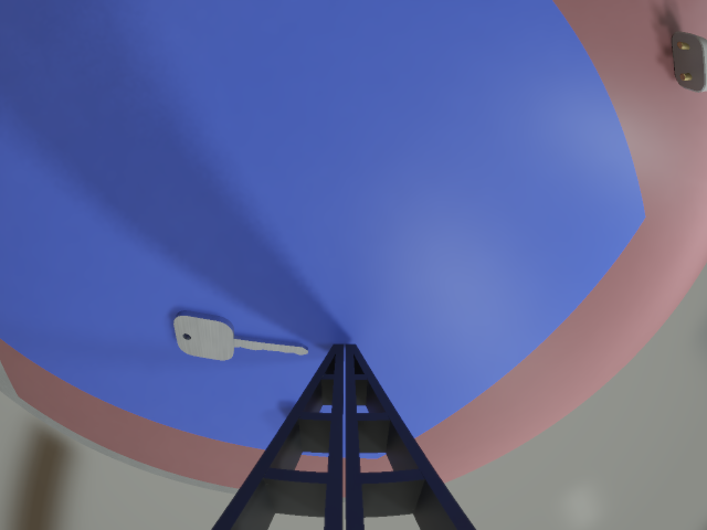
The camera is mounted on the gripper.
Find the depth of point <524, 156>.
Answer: Around 83 millimeters
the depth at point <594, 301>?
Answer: Around 153 millimeters
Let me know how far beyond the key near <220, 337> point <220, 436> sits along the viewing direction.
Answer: Around 64 millimeters
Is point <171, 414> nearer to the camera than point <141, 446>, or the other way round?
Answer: Point <171, 414>
